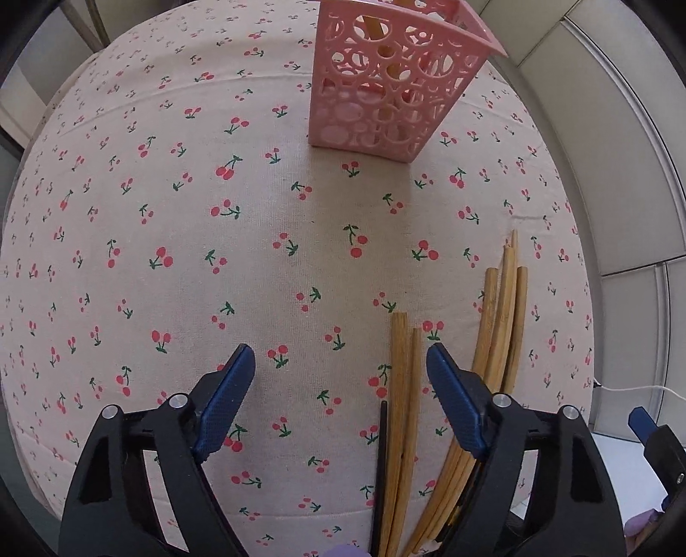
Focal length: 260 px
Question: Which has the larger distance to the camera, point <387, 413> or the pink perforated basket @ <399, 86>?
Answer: point <387, 413>

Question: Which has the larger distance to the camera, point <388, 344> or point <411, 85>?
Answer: point <388, 344>

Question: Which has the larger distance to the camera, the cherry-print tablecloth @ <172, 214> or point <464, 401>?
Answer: the cherry-print tablecloth @ <172, 214>

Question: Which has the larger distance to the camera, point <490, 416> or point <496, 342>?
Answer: point <496, 342>

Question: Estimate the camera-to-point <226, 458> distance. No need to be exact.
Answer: about 0.11 metres

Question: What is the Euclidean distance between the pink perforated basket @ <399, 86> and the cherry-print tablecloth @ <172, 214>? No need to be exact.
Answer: about 0.14 metres

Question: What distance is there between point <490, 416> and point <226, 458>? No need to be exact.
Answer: about 0.13 metres

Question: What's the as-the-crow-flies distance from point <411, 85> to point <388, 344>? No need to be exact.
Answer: about 0.13 metres

